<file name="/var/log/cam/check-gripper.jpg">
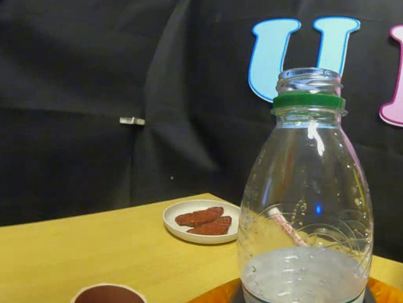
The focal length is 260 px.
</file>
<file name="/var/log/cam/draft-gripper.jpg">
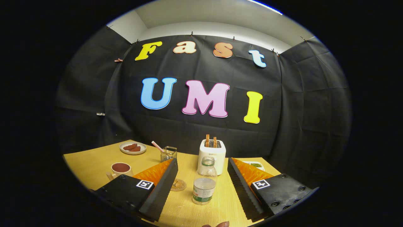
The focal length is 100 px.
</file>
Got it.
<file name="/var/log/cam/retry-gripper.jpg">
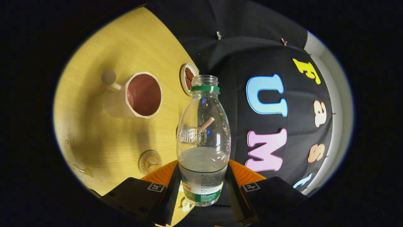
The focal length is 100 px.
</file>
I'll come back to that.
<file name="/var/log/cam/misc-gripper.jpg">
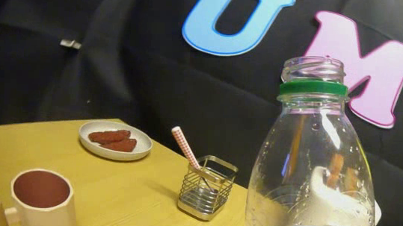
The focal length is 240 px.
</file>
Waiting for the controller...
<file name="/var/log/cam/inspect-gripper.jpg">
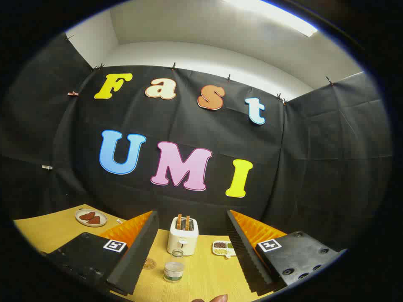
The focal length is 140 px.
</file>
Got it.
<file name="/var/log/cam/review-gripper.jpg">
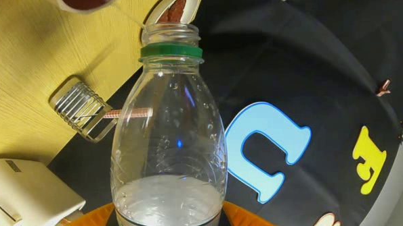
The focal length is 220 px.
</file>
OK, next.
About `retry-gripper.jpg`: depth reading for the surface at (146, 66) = 0.254 m
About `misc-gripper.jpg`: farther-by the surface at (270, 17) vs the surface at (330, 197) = 0.591 m
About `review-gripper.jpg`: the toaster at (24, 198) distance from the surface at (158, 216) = 0.275 m
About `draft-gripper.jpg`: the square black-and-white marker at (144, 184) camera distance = 0.058 m
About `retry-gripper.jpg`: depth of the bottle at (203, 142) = 0.095 m
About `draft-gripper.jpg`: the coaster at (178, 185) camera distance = 0.284 m
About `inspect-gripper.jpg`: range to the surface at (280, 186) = 0.875 m
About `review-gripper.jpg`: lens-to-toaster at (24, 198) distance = 0.218 m
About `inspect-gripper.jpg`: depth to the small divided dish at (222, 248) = 0.497 m
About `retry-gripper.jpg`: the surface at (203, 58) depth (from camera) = 0.761 m
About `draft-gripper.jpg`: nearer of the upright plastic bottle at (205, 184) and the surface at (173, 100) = the upright plastic bottle at (205, 184)
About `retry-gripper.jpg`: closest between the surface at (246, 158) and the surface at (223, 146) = the surface at (223, 146)
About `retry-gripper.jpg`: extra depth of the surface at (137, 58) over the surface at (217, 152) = 0.114 m
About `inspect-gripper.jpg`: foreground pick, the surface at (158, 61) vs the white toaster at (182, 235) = the white toaster at (182, 235)
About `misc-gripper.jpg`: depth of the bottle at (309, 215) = 0.078 m
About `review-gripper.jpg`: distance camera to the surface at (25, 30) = 0.165 m
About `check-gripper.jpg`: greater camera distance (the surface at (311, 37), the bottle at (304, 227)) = the surface at (311, 37)
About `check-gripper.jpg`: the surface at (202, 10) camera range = 0.950 m
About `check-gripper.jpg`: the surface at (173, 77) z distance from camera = 1.061 m
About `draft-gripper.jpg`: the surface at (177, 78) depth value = 0.759 m
